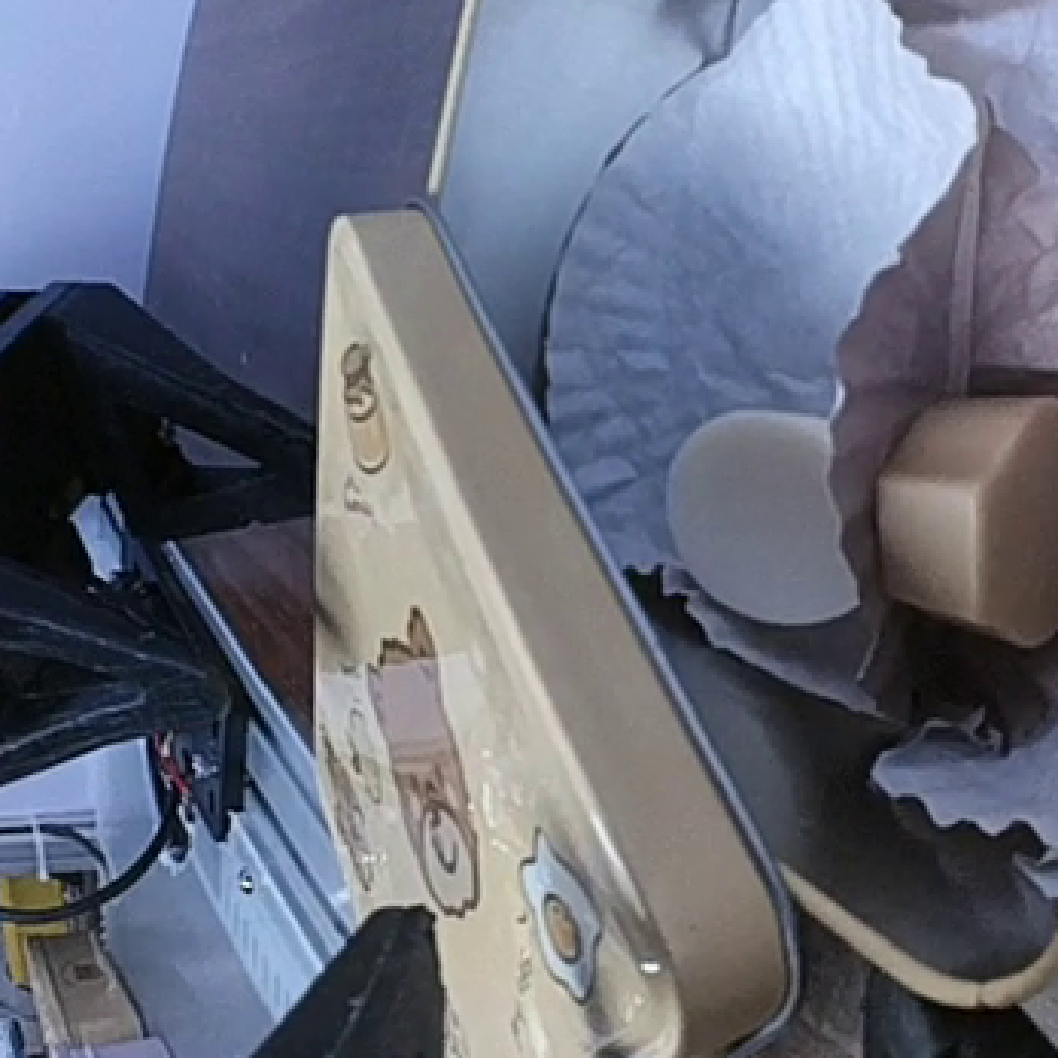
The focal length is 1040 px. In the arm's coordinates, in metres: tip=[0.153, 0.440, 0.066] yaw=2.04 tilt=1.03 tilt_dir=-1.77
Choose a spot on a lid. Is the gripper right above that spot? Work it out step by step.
Lid: at (518, 776)
Where the gripper would land: (648, 955)
Gap right in the image ~ -0.010 m
Gap up in the image ~ 0.018 m
Image right, in the arm's axes = (cos(yaw), sin(yaw)) = (cos(2.04), sin(2.04)) = (-0.452, 0.892)
Image up, in the arm's axes = (-sin(yaw), cos(yaw)) = (-0.892, -0.452)
Move = gap right * image right + gap up * image up = -0.010 * (-0.452, 0.892) + 0.018 * (-0.892, -0.452) = (-0.012, -0.017) m
Goal = tip + move = (0.153, 0.440) + (-0.012, -0.017) = (0.141, 0.423) m
Distance to move = sqrt((-0.012)**2 + (-0.017)**2) = 0.021 m
Lined up (within 0.02 m)? 0.021 >= 0.02, so no
